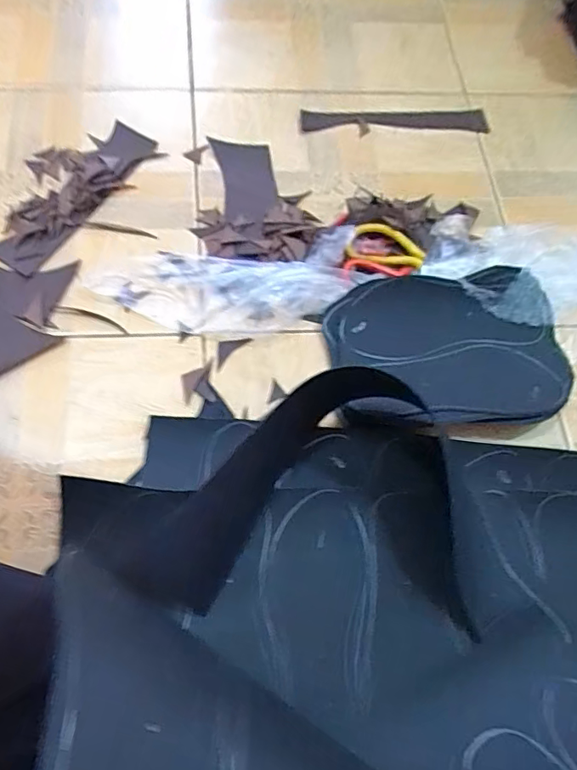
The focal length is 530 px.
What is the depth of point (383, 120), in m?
0.733
